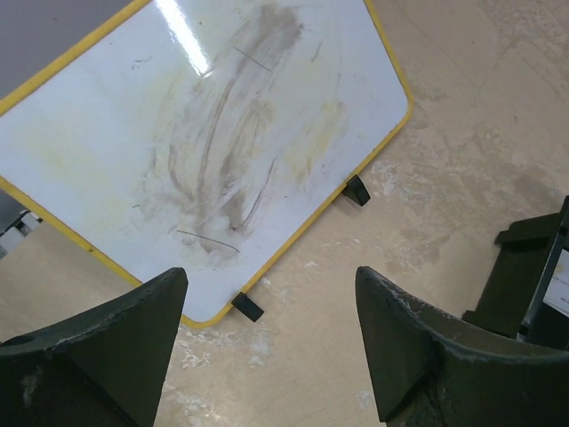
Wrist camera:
1. Which lies at the greater depth: the yellow-rimmed whiteboard at 205,133 or the point at 84,67? Answer in a sentence.
From the camera's viewpoint, the farther of the yellow-rimmed whiteboard at 205,133 and the point at 84,67 is the yellow-rimmed whiteboard at 205,133.
2. how far away is the point at 276,13 from the camera in this shot
No need to be exact. Answer in a sentence.
In this image, the depth of the point at 276,13 is roughly 10 in.
3. Quick one: depth of the point at 373,318? No need to be exact. Answer in a sentence.
The camera is separated from the point at 373,318 by 5 in.
4. Which object lies further away from the lens, the point at 162,217 or the point at 463,404? Answer in a sentence.
In this photo, of the point at 162,217 and the point at 463,404, the more distant one is the point at 162,217.
5. Which one is closer to the lens, the point at 45,98 or the point at 437,108, in this image? Answer in a sentence.
Between the point at 45,98 and the point at 437,108, the one that comes first in depth is the point at 45,98.
